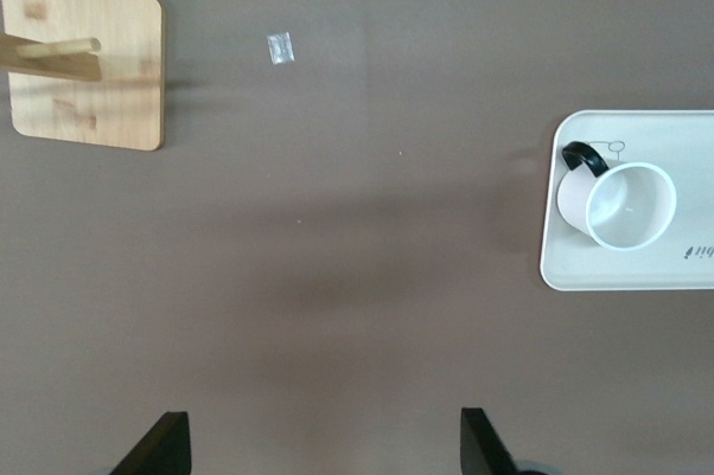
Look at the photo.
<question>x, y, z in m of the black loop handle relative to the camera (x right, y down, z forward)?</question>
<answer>(0.232, -0.098, 0.477)</answer>
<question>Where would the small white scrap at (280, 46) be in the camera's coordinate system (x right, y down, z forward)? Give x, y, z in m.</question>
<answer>(-0.084, -0.218, 0.499)</answer>
